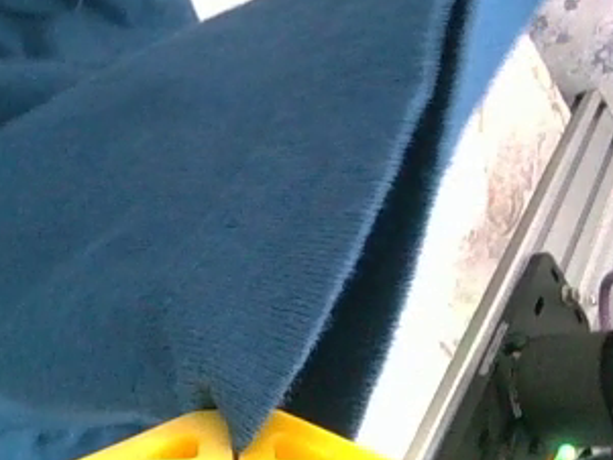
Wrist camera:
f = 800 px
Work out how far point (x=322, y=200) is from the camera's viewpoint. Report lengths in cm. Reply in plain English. Point (x=322, y=200) lies at roughly 9.5 cm from the camera.
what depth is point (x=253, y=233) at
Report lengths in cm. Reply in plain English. Point (x=253, y=233) sits 10.1 cm from the camera.
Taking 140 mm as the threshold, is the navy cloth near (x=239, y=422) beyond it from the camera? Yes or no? no
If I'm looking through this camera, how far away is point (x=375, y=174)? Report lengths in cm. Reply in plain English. Measured from the camera, point (x=375, y=174) is 9.3 cm away.
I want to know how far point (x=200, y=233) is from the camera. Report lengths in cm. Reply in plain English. From the viewpoint of this photo, point (x=200, y=233) is 11.0 cm away.
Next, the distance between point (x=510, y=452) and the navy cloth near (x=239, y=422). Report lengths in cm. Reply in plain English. From point (x=510, y=452) to the navy cloth near (x=239, y=422) it is 41.0 cm.
